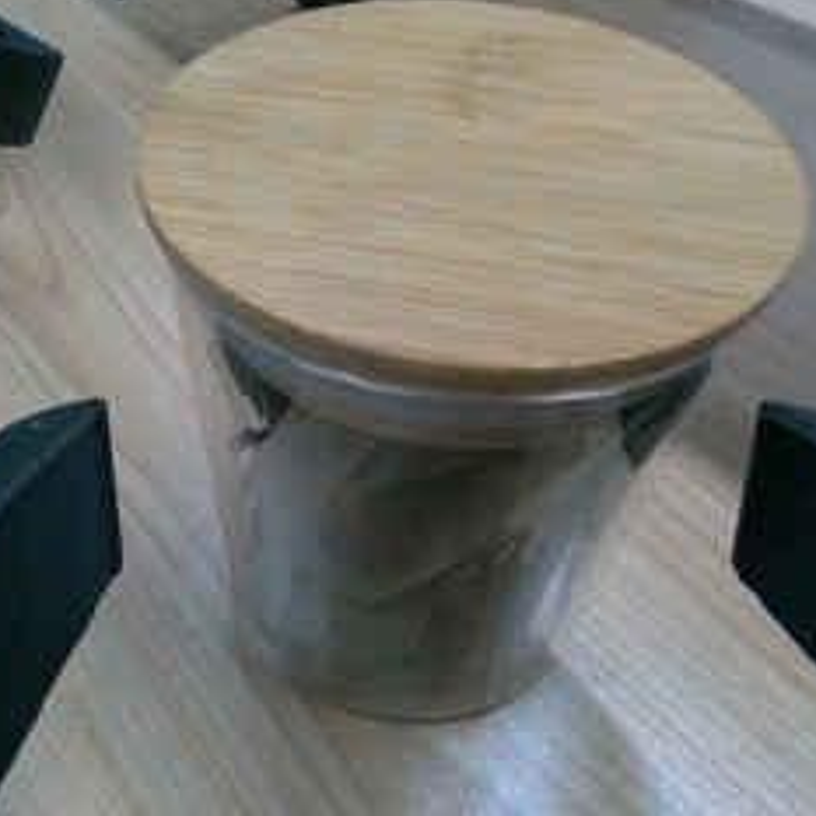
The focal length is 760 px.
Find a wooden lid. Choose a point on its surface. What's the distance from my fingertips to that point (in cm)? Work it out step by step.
Where the fingertips would meet: at (419, 439), depth ≈ 11.2 cm
Wooden lid: at (478, 201), depth ≈ 7.0 cm
Forward = object depth - fingertip depth = 7.0 - 11.2 = -4.2 cm
Right of the fingertips ≈ 0.2 cm
Down from the fingertips ≈ -2.4 cm
Distance = √(forward² + right² + down²) = √((-4.2)² + 0.2² + (-2.4)²) = 4.8 cm
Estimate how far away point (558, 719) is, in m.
0.122
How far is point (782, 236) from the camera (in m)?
0.068
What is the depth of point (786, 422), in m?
0.088
